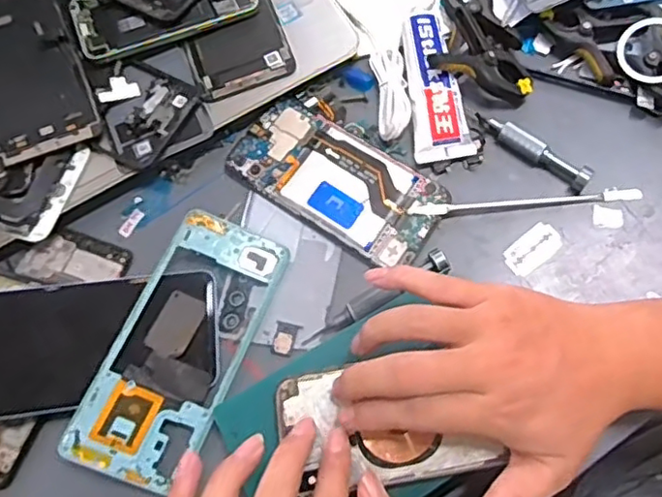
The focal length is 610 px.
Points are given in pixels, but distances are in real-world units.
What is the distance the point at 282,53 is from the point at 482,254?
21.3 centimetres

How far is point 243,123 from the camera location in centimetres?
46.7

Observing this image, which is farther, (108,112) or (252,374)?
(108,112)

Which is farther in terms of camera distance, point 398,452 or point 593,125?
point 593,125

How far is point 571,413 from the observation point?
0.325 metres

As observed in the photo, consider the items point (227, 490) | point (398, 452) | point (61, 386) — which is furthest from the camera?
point (61, 386)

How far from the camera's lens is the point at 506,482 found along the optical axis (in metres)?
0.324

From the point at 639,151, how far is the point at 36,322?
1.391 feet

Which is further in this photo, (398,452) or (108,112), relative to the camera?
(108,112)

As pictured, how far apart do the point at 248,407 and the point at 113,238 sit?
0.509 ft

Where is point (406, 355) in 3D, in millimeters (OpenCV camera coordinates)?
(42, 55, 327)

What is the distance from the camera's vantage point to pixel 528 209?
1.381 feet

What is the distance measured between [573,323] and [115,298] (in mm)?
289

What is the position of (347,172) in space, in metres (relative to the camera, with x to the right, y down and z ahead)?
(0.014, -0.055, 0.436)

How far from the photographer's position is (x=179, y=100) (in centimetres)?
45.3

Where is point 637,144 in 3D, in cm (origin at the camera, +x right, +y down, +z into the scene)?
(22.9, -7.6, 41.8)

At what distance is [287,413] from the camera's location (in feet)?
1.266

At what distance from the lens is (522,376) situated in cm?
32.3

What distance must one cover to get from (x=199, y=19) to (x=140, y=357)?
0.246 m

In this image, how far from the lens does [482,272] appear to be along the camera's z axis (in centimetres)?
40.9

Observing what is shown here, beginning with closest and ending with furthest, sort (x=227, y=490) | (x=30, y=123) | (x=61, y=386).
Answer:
(x=227, y=490) → (x=61, y=386) → (x=30, y=123)

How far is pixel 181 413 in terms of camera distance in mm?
408

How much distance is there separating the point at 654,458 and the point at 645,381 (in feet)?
0.997
